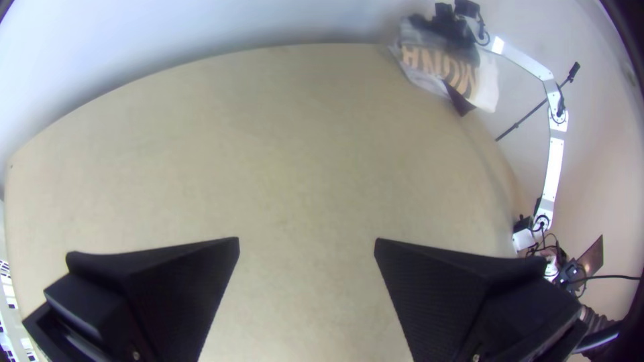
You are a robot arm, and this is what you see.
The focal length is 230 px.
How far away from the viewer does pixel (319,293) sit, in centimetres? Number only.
23.5

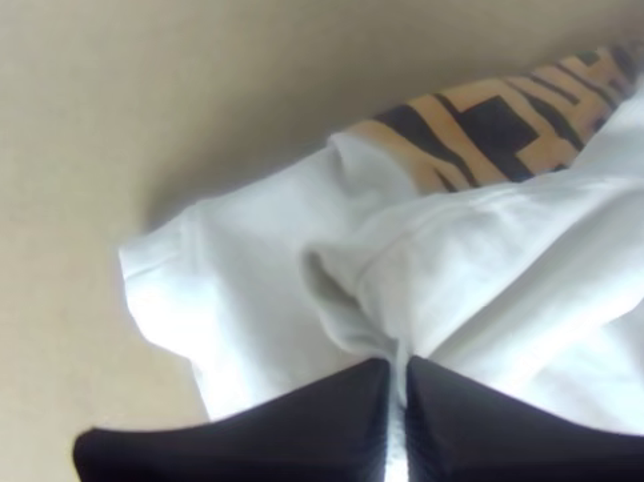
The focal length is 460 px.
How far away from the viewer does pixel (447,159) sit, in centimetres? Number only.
19.3

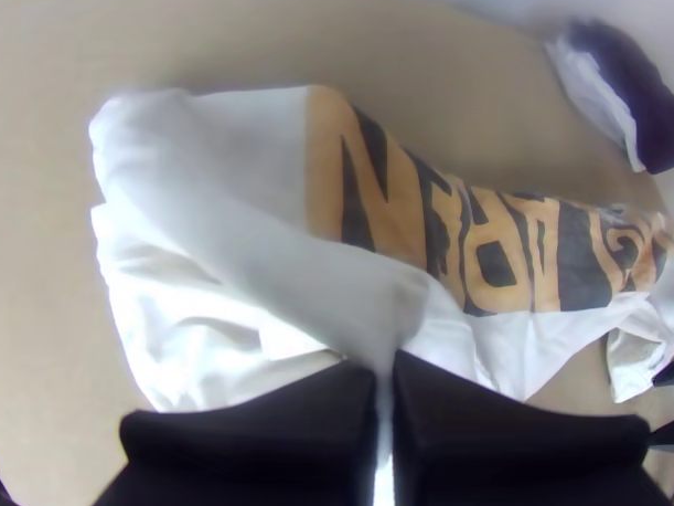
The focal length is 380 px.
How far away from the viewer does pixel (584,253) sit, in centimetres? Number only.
24.6

